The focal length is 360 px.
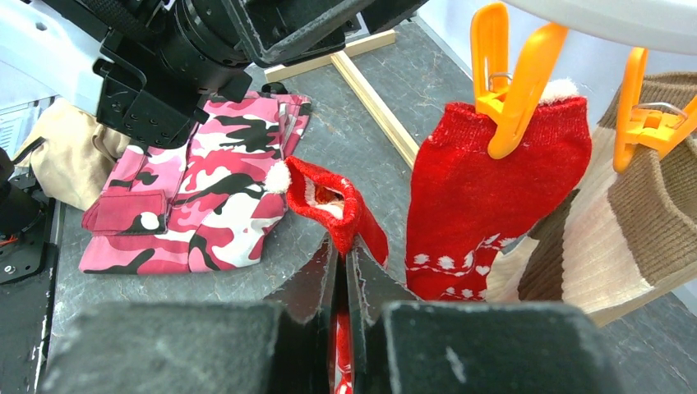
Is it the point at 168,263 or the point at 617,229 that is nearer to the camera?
the point at 617,229

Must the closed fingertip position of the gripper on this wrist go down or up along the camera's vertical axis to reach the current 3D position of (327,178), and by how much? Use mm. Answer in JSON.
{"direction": "up", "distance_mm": 24}

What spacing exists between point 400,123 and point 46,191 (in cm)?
55.3

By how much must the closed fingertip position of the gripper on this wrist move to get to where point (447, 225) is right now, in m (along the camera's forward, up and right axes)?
(0.029, 0.003, 0.052)

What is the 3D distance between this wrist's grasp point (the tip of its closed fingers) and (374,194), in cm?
36.5

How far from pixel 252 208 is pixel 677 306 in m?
0.515

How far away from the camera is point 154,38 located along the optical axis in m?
0.223

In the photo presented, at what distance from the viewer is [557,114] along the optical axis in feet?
0.443

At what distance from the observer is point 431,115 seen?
0.596 meters

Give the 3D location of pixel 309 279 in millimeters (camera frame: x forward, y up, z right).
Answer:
(93, -21, -10)

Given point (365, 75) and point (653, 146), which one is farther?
point (365, 75)

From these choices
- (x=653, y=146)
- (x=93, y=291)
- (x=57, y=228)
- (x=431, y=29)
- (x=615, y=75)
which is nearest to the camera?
(x=653, y=146)

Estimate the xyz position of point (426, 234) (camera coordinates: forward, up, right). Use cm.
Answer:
(18.5, -1.9, 4.2)

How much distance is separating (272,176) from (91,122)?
1.752ft

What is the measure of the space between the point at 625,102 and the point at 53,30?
307 mm

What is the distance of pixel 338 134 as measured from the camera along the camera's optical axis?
0.584 metres

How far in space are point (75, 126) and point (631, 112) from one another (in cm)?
67.4

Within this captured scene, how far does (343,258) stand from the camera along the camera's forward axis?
0.391ft

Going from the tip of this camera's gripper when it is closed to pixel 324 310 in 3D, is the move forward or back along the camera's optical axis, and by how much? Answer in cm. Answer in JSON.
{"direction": "back", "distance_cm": 7.6}

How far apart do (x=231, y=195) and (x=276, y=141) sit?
11.7 centimetres

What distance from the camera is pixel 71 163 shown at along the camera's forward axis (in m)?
0.521

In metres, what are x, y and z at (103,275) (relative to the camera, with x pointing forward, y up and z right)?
(0.466, -0.102, -0.321)

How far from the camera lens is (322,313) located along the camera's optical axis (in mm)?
70

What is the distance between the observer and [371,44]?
706mm

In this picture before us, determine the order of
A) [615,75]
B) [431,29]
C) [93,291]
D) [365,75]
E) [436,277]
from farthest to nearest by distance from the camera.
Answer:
[431,29] > [365,75] > [93,291] > [615,75] > [436,277]

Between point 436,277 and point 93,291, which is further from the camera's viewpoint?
point 93,291

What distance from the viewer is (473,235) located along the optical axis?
0.602ft
